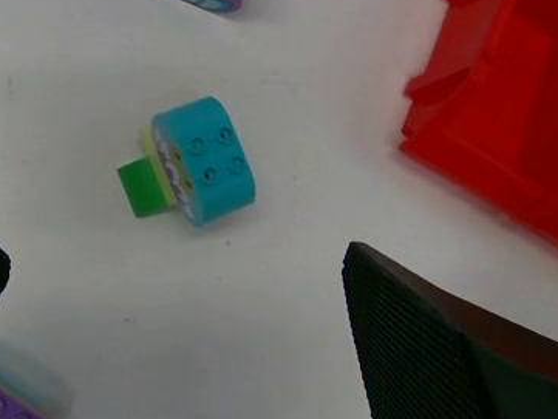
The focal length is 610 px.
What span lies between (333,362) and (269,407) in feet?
0.170

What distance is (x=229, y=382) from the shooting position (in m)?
0.373

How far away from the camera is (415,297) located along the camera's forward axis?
0.369ft

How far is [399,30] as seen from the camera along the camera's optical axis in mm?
455

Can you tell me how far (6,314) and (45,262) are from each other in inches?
1.39

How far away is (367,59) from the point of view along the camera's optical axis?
0.440m

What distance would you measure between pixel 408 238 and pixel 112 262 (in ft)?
0.685

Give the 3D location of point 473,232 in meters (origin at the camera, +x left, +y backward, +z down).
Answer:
(-0.140, -0.466, 0.016)

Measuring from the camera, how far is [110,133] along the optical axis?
0.354 metres

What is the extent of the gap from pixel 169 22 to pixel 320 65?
0.362 ft

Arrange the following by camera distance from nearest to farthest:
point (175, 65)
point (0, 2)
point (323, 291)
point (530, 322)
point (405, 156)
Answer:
point (0, 2)
point (175, 65)
point (323, 291)
point (405, 156)
point (530, 322)

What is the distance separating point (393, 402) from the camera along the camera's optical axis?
121mm

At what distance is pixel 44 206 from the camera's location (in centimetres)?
33.3

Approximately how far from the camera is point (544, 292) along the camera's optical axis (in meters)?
0.490

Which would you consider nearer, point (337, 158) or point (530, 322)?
point (337, 158)

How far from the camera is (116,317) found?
0.346m

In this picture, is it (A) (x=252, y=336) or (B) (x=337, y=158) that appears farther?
(B) (x=337, y=158)

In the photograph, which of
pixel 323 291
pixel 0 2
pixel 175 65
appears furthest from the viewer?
pixel 323 291

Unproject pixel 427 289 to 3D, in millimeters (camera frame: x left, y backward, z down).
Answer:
(-27, -120, 15)

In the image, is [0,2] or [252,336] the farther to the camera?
[252,336]

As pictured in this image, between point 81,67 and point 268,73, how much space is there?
124mm

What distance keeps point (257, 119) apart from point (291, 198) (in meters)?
0.056

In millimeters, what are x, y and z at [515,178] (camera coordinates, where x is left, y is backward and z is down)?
(-157, -430, -21)
